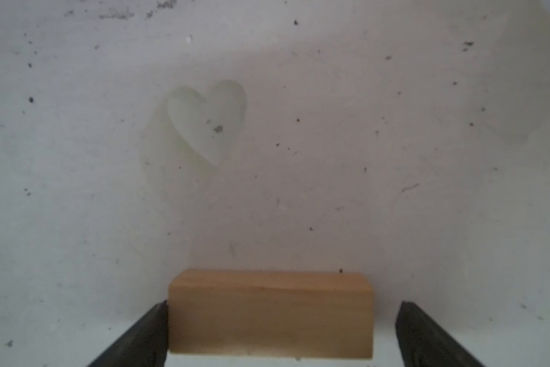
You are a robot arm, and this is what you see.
The estimated depth of the tan bar at x=269, y=313 from the camera is 9 centimeters.
